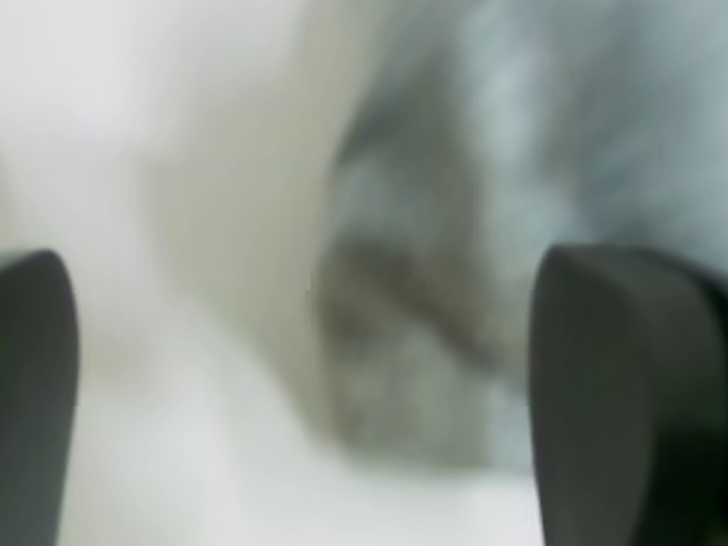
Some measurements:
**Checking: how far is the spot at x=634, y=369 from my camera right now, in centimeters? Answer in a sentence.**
Looking through the camera, the spot at x=634, y=369 is about 8.5 cm away.

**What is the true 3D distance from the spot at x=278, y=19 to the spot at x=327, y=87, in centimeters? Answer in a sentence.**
The distance from the spot at x=278, y=19 to the spot at x=327, y=87 is 1.6 cm.

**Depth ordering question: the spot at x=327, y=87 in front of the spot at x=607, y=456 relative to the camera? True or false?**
False.

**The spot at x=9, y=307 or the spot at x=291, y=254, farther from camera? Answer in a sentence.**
Comparing the spot at x=291, y=254 and the spot at x=9, y=307, the more distant object is the spot at x=291, y=254.

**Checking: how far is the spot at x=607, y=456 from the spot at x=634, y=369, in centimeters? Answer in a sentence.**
The distance separating the spot at x=607, y=456 and the spot at x=634, y=369 is roughly 0.9 cm.

